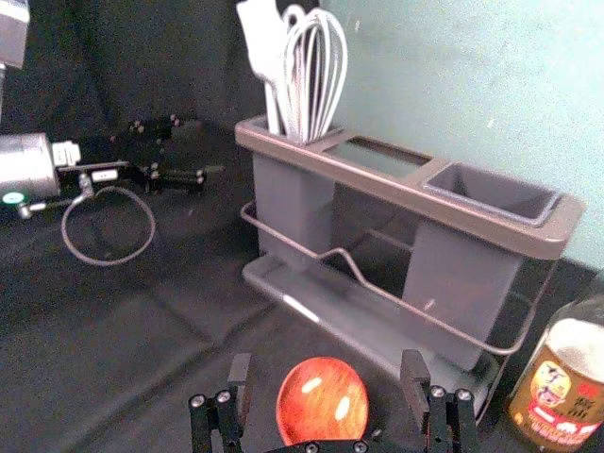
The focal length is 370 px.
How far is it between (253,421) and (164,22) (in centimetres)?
72.9

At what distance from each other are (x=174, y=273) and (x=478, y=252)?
29.9 cm

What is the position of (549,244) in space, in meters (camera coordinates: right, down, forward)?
(0.116, 0.008, 0.172)

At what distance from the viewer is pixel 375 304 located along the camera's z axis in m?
0.35

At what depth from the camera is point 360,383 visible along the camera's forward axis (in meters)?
0.26

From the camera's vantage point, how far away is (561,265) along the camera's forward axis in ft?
1.35

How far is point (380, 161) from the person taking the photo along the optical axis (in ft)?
2.90

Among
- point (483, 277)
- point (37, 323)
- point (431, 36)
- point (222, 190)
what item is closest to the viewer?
point (483, 277)

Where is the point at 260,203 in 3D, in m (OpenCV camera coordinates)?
(-0.036, -0.021, 0.327)

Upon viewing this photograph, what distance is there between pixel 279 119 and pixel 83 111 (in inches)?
22.66

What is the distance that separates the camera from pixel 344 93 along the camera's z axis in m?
0.87

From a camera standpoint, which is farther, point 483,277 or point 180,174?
point 180,174

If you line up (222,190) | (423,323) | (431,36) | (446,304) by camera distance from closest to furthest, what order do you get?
1. (446,304)
2. (423,323)
3. (222,190)
4. (431,36)

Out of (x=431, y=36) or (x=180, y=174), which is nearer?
(x=180, y=174)

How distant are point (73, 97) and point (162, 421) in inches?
25.32

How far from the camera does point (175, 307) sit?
1.157 feet

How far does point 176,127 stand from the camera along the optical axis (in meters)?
0.41

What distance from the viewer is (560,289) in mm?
380

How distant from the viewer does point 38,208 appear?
1.169 feet

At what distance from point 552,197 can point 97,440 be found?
1.075 ft

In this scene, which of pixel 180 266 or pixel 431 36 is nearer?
pixel 180 266

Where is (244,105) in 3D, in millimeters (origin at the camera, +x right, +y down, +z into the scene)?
(-133, -288, 877)

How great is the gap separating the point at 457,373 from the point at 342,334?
9.0 cm
